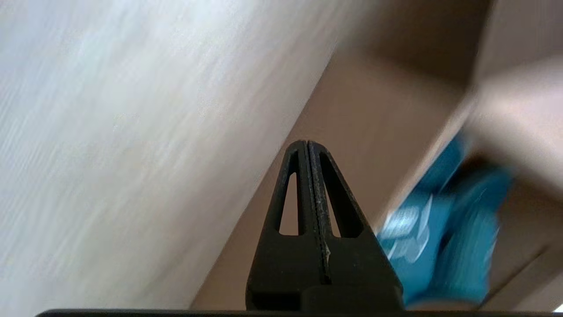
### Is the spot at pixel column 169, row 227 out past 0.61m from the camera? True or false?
False.

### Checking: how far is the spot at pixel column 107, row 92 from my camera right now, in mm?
193mm.

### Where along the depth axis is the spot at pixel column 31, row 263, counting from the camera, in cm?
24.1cm.

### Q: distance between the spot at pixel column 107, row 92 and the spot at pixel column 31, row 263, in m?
0.170m.

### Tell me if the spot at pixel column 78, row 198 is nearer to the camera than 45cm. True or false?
True.

